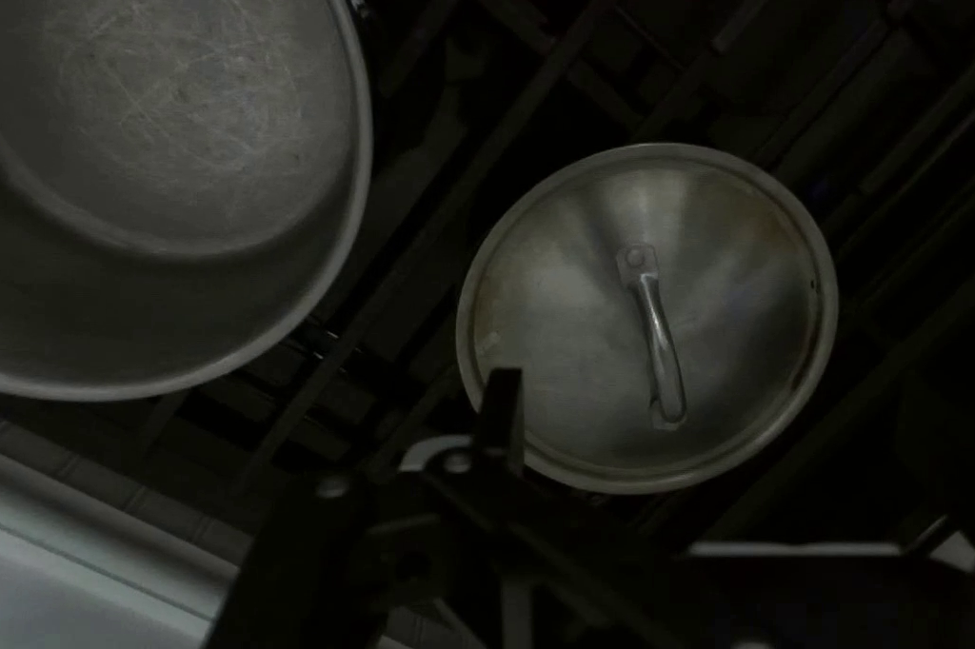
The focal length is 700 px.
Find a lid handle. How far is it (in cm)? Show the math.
Pixel: (635, 260)
Edges: (633, 244), (673, 430)
Apparent size = √((673 − 633)² + (430 − 244)²) = 190 px
Actual size ≈ 8.9 cm
Distance from the camera = focal length × actual size / apparent size = 700 × 8.9 / 190 = 32.8 cm
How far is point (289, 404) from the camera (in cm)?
35.0
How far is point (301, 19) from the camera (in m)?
0.278
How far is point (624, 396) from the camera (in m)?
0.359
